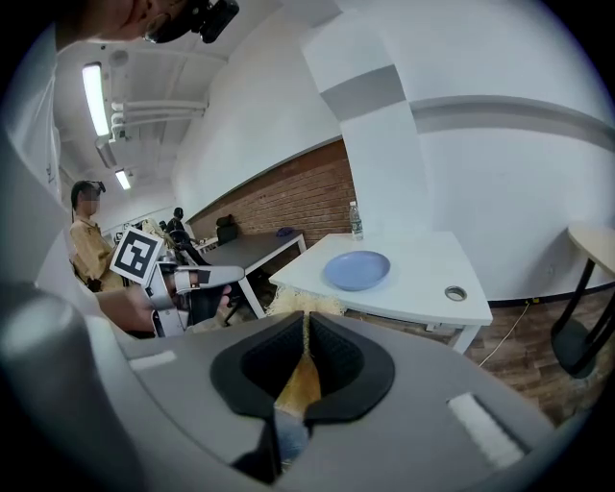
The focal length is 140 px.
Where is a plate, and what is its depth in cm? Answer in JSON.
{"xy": [357, 270], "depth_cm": 54.3}
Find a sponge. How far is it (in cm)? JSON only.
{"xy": [303, 306], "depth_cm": 11.6}
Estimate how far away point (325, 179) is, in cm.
112.1
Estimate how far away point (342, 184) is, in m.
1.061
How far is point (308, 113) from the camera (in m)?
0.829
